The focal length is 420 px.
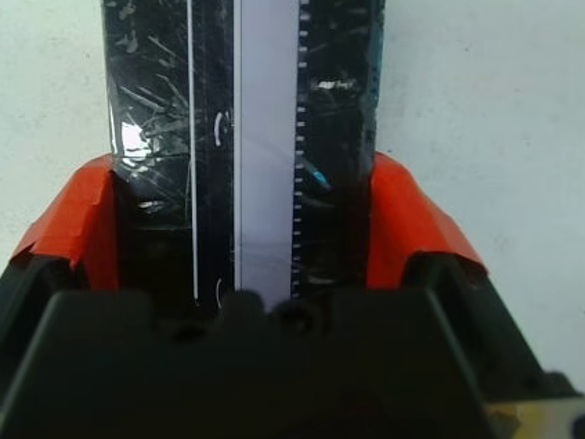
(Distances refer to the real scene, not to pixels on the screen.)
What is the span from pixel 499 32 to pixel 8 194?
0.182 metres

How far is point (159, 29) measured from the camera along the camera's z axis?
87 millimetres

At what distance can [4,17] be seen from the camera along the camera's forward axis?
126 mm

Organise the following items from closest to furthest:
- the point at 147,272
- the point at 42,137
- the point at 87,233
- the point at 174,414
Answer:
1. the point at 174,414
2. the point at 87,233
3. the point at 147,272
4. the point at 42,137

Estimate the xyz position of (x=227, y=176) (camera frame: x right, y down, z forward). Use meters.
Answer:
(-0.015, -0.010, 0.096)

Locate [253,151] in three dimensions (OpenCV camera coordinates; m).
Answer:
(-0.009, -0.016, 0.095)

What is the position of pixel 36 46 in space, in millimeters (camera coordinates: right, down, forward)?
(-86, -58, 129)

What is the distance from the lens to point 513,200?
0.528ft

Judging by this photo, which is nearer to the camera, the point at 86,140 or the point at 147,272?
the point at 147,272

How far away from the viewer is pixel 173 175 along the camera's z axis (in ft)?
0.318

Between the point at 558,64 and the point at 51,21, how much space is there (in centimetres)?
18.1

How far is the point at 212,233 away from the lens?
3.94 inches

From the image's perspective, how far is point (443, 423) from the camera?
48 millimetres

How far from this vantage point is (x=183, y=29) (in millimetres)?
87

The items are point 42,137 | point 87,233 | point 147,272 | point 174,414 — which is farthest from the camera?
point 42,137

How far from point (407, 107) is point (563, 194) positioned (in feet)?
0.218

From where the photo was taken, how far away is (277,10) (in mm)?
87

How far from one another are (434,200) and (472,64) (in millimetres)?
51

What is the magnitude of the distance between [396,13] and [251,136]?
9.0 centimetres

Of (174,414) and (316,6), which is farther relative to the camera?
(316,6)

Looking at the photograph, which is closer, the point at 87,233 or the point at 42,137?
the point at 87,233

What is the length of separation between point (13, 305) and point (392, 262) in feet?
0.246

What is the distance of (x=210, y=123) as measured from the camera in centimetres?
9.3
